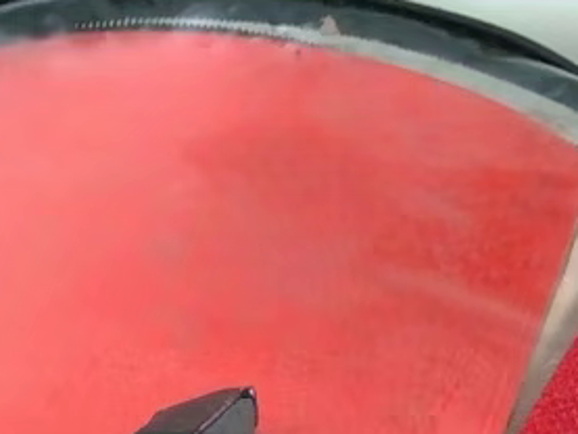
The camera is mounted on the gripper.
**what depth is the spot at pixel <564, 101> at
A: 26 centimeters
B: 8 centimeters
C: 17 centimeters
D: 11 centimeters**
C: 17 centimeters

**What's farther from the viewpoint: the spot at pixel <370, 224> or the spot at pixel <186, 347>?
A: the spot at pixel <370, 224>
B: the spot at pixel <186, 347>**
A: the spot at pixel <370, 224>

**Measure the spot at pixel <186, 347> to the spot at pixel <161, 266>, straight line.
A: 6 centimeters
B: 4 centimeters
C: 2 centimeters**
C: 2 centimeters

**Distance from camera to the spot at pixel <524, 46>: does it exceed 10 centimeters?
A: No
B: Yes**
B: Yes

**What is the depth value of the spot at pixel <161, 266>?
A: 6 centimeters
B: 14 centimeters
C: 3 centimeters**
B: 14 centimeters

